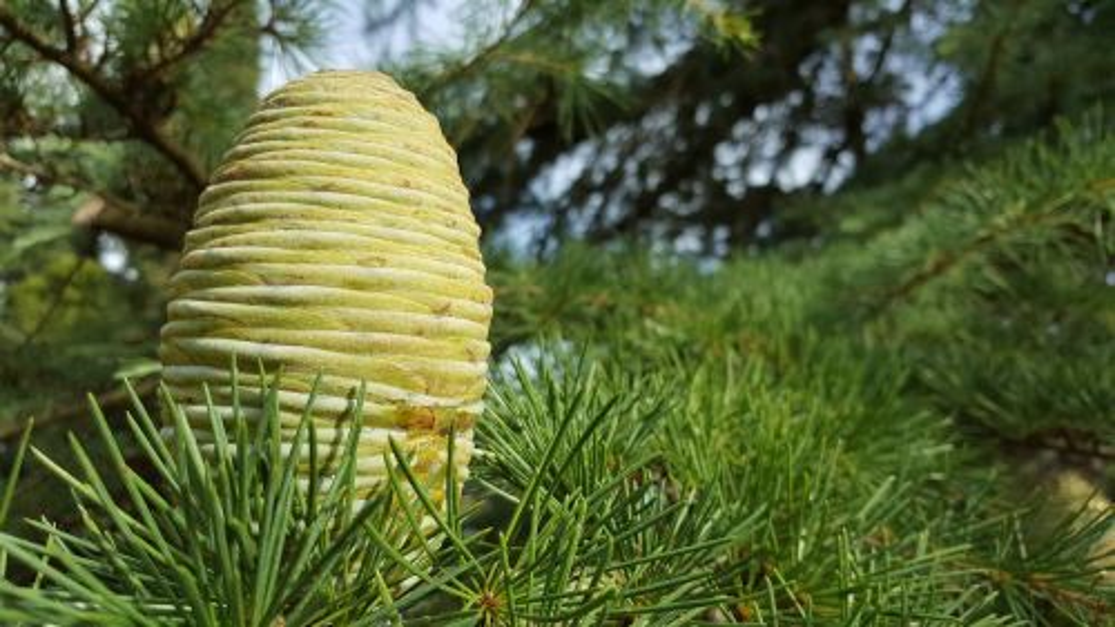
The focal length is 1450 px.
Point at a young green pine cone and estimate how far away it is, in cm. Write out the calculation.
Location: (340, 273)
Edges: (308, 76), (371, 487)
Size in pixels = √((371 − 308)² + (487 − 76)²) = 416 px
Real size ≈ 7.6 cm
Depth = focal length × real size / size in pixels = 1450 × 7.6 / 416 = 26.5 cm
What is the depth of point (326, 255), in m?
0.261
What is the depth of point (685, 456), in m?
0.341
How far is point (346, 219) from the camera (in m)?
0.265
